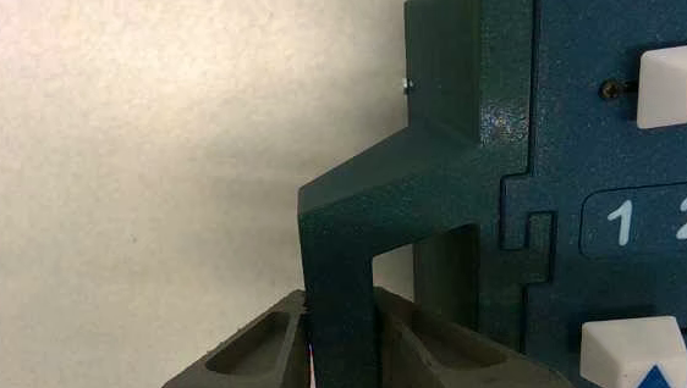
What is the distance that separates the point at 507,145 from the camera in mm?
117

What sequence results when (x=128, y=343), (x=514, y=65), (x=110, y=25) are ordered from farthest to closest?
(x=128, y=343) → (x=110, y=25) → (x=514, y=65)

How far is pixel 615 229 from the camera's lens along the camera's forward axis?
12.1 cm

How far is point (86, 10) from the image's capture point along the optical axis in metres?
0.170

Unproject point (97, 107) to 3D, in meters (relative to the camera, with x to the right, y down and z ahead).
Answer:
(-0.086, -0.030, 0.179)

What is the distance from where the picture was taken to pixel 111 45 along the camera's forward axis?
0.173 metres

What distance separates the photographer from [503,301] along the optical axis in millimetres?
121

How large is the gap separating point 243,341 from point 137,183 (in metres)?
0.109

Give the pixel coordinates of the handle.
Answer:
(346, 380)

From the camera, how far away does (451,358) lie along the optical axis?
0.095 metres

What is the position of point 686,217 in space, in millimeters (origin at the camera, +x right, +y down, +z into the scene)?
(75, 5, 122)

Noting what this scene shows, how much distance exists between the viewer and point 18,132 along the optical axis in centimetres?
17.9

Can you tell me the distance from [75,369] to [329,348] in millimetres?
150

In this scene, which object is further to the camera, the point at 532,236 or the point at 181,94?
the point at 181,94

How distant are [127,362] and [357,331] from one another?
0.457 feet

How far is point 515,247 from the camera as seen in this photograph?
0.393ft

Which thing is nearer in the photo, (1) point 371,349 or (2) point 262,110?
(1) point 371,349

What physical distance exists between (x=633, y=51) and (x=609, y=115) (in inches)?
0.51
